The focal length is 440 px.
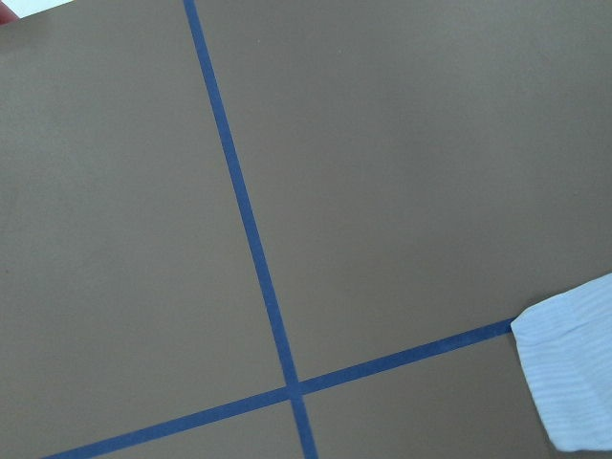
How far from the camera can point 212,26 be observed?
402mm

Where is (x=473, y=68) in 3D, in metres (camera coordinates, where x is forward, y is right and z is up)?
(0.378, 0.142, 0.139)

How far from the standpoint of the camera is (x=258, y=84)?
0.388 m

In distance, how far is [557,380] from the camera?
32.4 centimetres

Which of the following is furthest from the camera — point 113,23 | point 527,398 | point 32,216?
point 113,23

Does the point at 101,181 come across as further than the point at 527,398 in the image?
Yes

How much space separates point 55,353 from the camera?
0.358 meters

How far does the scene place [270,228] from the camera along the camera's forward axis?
1.195ft

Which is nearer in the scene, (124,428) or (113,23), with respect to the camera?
(124,428)

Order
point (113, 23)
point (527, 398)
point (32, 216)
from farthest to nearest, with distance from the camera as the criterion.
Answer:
point (113, 23) > point (32, 216) > point (527, 398)

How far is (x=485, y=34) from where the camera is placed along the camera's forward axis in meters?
0.382

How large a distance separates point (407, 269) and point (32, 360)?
1.017 feet

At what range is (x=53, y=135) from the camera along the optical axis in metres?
0.393

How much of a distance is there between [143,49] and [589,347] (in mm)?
441

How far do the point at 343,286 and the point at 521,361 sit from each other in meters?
0.143

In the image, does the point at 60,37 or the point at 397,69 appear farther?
the point at 60,37

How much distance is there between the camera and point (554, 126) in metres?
0.364

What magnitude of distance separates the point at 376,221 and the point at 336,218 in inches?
1.28

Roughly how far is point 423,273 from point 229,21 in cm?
28.0

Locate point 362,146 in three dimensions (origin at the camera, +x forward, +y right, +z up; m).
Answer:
(0.371, 0.047, 0.071)

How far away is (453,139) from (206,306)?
0.800 feet

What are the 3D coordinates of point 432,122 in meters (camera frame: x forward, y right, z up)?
(0.371, 0.105, 0.091)

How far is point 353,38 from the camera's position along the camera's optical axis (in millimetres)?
390
